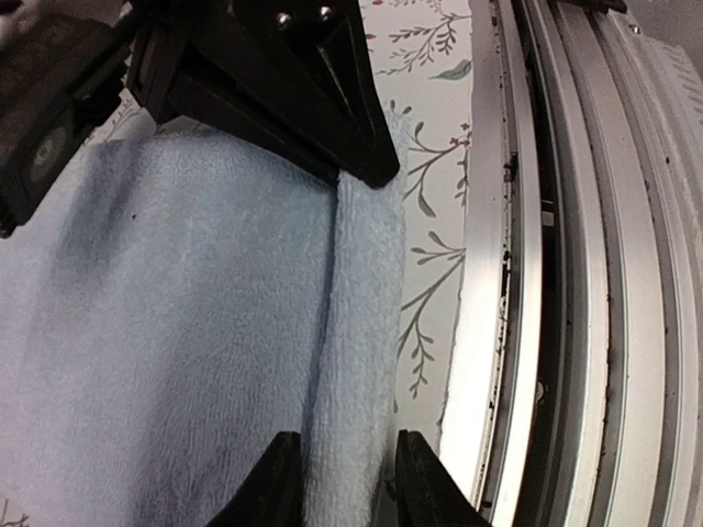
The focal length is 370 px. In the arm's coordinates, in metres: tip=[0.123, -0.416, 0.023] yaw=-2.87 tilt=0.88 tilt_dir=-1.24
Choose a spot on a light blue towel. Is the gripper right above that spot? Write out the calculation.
Light blue towel: pixel (201, 301)
Where the gripper would land: (349, 447)
Offset right in the image ≈ -0.052 m
Offset up in the image ≈ 0.047 m
Image right, in the arm's axes = (cos(yaw), sin(yaw)) = (cos(-2.87), sin(-2.87)) = (-0.963, -0.268)
Image up, in the arm's axes = (-sin(yaw), cos(yaw)) = (0.268, -0.963)
Move = offset right × image right + offset up × image up = -0.052 × (-0.963, -0.268) + 0.047 × (0.268, -0.963) = (0.063, -0.031) m
Goal = tip + move = (0.123, -0.416) + (0.063, -0.031) = (0.186, -0.447) m
Distance to move = √(0.063² + (-0.031)²) = 0.070 m
Lined up (within 0.02 m)? 0.070 ≥ 0.02, so no
